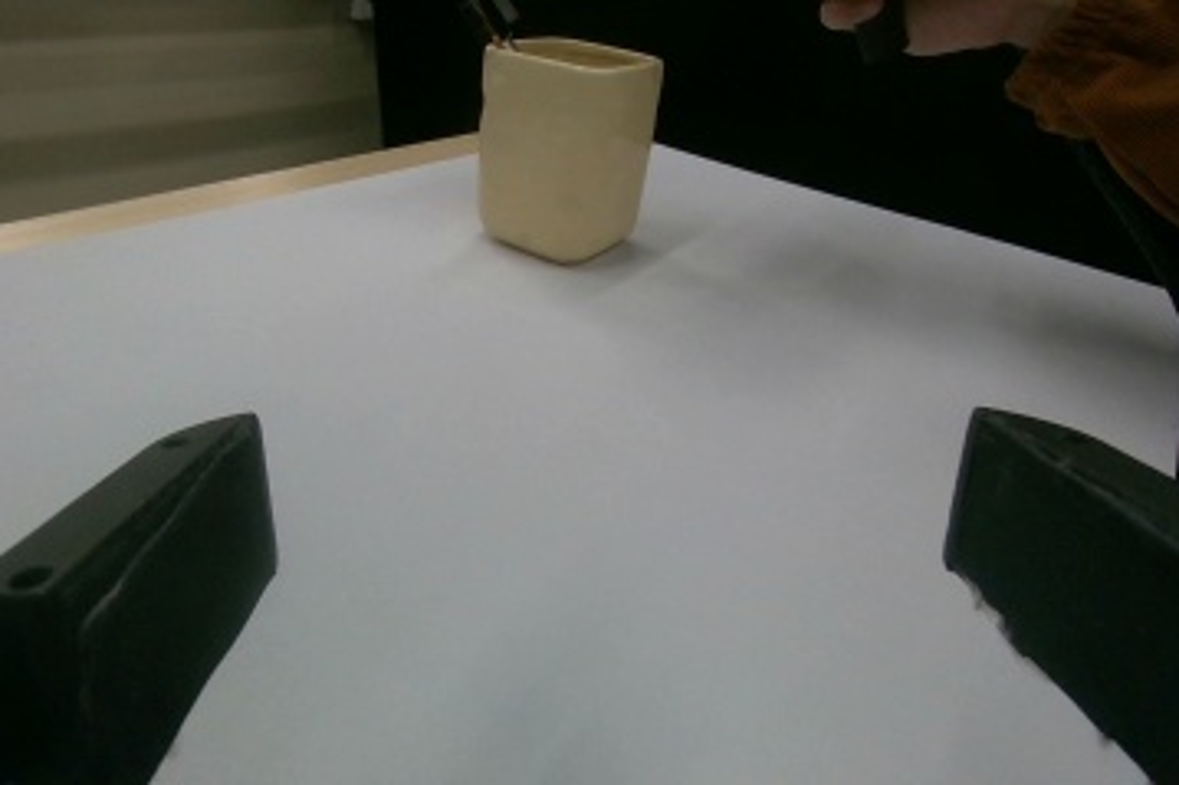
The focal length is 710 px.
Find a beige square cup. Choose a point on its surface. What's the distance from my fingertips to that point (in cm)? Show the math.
Where the fingertips would meet: at (605, 432), depth: about 11.2 cm
Beige square cup: at (569, 90), depth: about 36.3 cm
Forward = object depth - fingertip depth = 36.3 - 11.2 = 25.1 cm
Right of the fingertips: about 0.6 cm
Down from the fingertips: about -16.0 cm
Distance = sqrt(forward^2 + right^2 + down^2) = sqrt(25.1^2 + 0.6^2 + (-16.0)^2) = 29.8 cm
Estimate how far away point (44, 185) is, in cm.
130.6
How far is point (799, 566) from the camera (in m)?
0.237
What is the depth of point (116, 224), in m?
0.462
